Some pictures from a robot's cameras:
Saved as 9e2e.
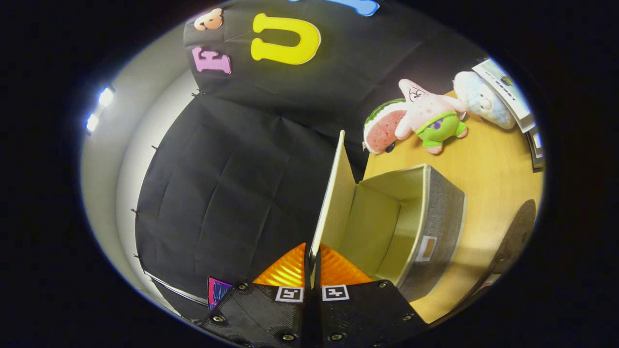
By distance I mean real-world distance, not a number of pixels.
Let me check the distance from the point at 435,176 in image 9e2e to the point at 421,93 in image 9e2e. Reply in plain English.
Estimated: 31.6 centimetres.
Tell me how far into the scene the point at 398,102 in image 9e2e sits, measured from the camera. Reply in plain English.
39.6 centimetres, roughly.
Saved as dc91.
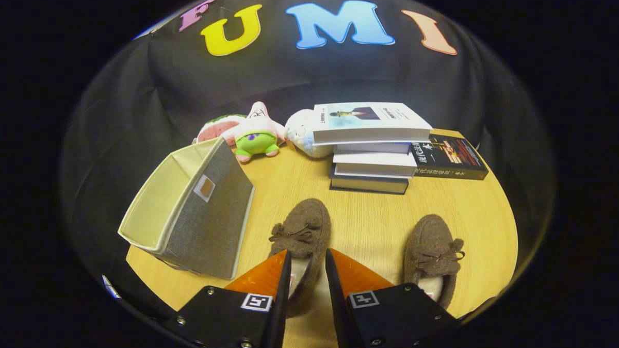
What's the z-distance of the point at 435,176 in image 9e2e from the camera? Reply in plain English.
Close to 16.9 centimetres.
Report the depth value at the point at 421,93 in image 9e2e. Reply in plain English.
29.7 centimetres, roughly.
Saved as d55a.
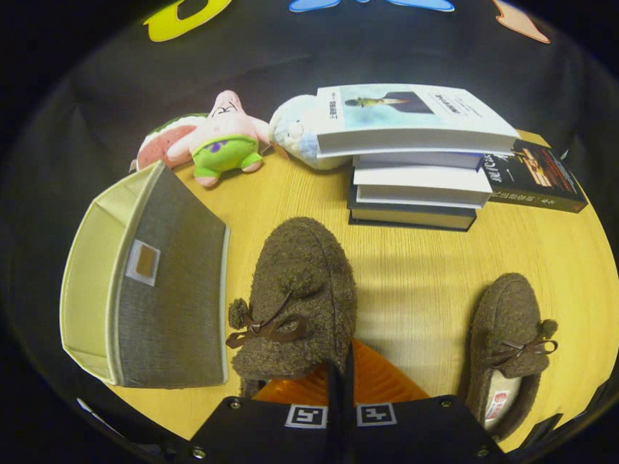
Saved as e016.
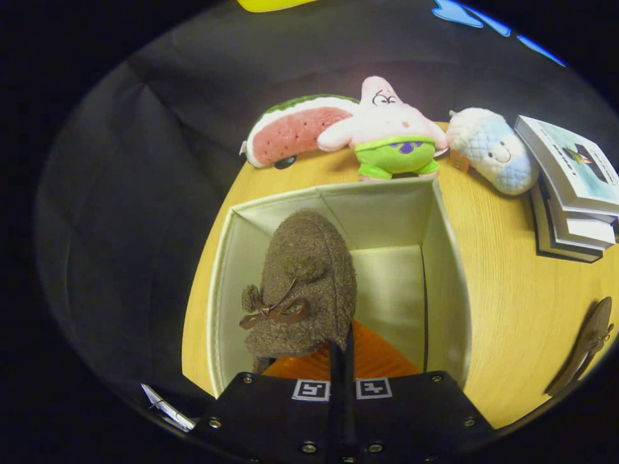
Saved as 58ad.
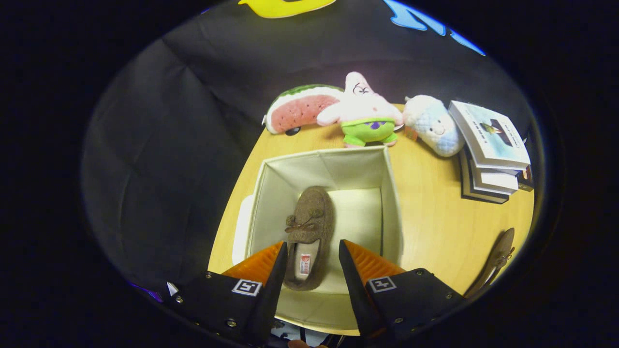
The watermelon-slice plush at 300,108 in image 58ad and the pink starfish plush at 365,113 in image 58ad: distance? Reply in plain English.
About 19.4 centimetres apart.
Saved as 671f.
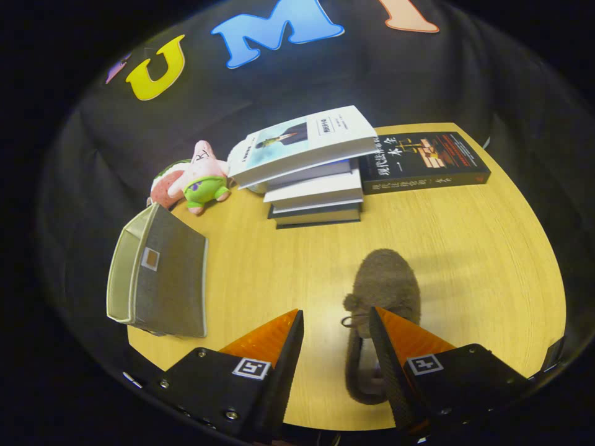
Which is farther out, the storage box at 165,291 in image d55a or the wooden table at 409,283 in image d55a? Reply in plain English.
I think the wooden table.
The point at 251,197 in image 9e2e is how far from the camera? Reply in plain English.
Estimated at 88.0 centimetres.
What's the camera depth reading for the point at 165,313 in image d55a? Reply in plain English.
It's roughly 18.9 centimetres from the lens.
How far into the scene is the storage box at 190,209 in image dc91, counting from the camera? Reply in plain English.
The storage box at 190,209 in image dc91 sits about 19.1 centimetres away.
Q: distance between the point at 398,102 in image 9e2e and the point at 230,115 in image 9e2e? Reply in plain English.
I get 105.0 centimetres.
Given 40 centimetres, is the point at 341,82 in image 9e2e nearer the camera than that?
No
